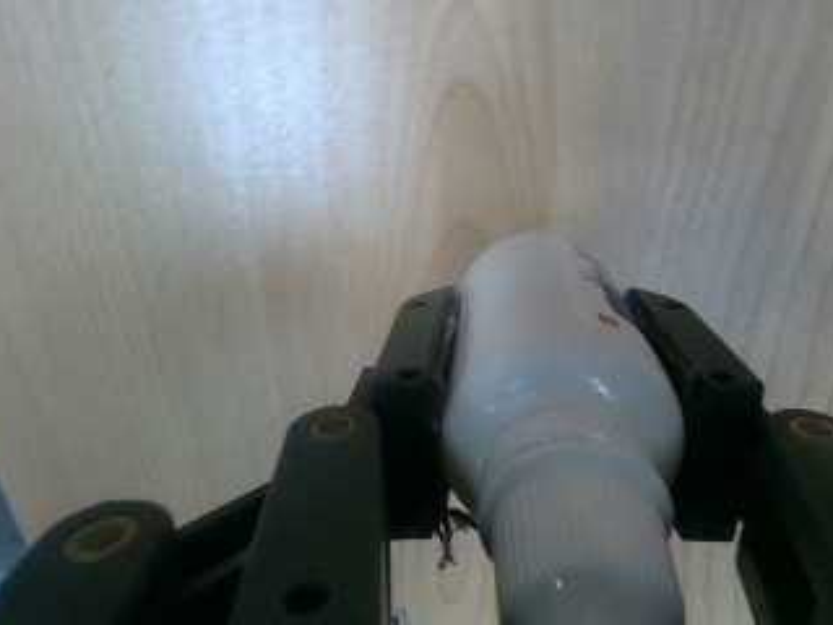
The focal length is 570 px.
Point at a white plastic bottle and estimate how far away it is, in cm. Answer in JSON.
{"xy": [555, 373], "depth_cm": 7.2}
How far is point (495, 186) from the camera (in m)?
0.124
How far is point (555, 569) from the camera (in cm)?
5.6
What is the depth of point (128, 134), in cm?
11.5
